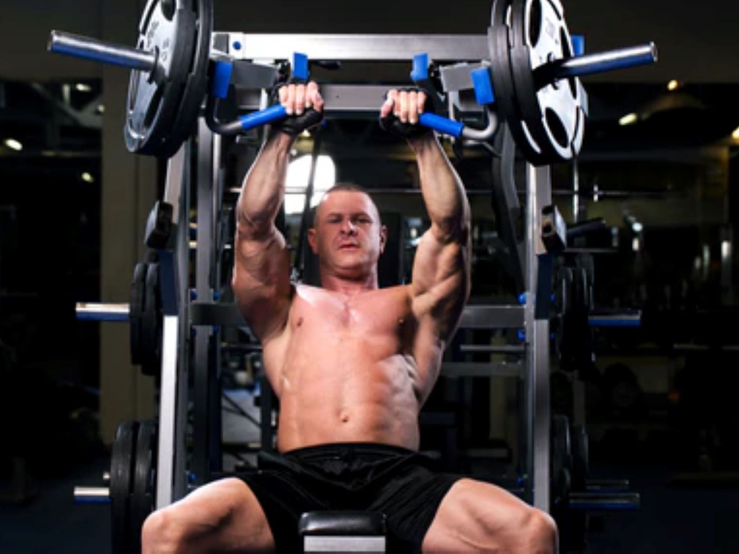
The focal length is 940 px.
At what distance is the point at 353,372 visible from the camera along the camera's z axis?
2170 millimetres

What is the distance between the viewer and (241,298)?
2.21 m

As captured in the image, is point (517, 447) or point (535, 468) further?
point (517, 447)

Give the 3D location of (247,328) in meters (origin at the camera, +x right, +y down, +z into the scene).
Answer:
(-0.36, 0.15, 2.76)

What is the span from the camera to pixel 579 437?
108 inches

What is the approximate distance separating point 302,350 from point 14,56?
3579 mm

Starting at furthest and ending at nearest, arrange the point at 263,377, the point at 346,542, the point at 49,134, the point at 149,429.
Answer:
1. the point at 49,134
2. the point at 263,377
3. the point at 149,429
4. the point at 346,542

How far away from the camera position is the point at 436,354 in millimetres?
2272

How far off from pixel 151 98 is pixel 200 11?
234mm

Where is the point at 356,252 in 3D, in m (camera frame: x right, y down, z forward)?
(-0.03, -0.06, 2.36)

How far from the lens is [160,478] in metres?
2.24

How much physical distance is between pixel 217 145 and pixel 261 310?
0.75m

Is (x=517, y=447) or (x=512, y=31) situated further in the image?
(x=517, y=447)

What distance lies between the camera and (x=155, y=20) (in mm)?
2000

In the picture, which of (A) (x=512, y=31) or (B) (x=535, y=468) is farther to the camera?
(B) (x=535, y=468)

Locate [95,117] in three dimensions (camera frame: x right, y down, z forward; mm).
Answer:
(-1522, -888, 5230)

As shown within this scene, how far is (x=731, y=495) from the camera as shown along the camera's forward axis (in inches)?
174

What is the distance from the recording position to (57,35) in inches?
63.6

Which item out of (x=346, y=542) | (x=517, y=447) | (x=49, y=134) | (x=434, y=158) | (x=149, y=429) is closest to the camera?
(x=346, y=542)

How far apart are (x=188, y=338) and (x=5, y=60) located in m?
3.23

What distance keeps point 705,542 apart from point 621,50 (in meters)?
2.46

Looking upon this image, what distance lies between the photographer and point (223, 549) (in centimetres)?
180

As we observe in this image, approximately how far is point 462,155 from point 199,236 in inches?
31.9
